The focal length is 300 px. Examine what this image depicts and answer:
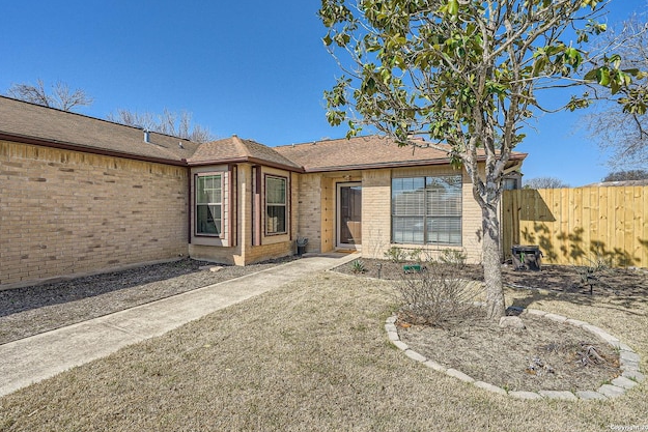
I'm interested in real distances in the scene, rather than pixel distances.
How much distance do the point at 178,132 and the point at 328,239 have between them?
72.0 ft

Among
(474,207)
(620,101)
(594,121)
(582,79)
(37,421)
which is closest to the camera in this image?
(37,421)

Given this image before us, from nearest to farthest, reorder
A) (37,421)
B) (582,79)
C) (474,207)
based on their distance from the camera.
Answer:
(37,421) → (582,79) → (474,207)

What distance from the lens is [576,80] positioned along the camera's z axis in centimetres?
334

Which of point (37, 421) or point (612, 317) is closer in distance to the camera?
point (37, 421)

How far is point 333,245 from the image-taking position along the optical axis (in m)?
11.7

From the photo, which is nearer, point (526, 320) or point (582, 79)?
point (582, 79)

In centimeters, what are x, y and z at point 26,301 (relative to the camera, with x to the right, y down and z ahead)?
(-542, 157, 542)

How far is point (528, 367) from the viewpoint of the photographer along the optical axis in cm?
306

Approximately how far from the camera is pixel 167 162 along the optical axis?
29.3ft

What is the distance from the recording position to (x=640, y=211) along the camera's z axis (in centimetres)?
769

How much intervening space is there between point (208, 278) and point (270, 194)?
3492 mm

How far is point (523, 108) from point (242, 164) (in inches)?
277

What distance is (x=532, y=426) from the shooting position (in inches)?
86.3

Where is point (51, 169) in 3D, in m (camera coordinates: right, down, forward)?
(-6.25, -1.07, 6.83)

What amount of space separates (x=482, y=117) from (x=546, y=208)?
249 inches

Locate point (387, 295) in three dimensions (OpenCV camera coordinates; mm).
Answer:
(1191, 1506, 5570)

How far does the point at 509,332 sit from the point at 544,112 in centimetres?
301

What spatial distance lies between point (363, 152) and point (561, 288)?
23.4 ft

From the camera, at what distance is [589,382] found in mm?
2776

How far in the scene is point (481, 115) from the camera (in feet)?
13.0

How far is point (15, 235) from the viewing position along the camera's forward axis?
6.28m

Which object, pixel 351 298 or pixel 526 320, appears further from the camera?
pixel 351 298
